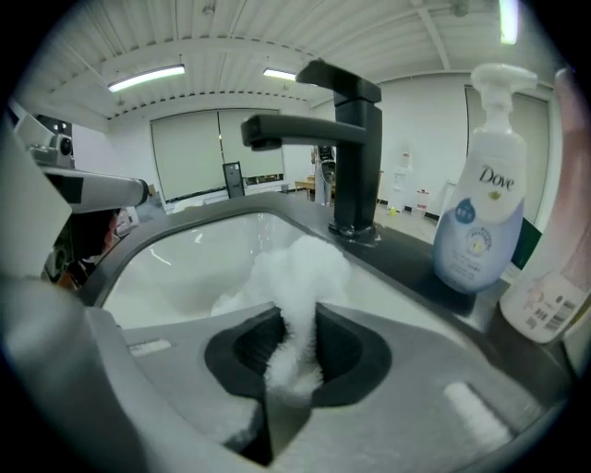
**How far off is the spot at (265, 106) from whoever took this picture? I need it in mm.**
3122 mm.

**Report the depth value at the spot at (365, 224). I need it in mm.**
170 mm.

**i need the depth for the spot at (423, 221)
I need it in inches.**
80.5 in.

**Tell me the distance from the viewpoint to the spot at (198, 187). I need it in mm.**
3224 mm.

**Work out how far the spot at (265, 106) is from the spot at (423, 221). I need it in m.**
4.746 m.

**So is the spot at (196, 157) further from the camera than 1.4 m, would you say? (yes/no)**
Yes.

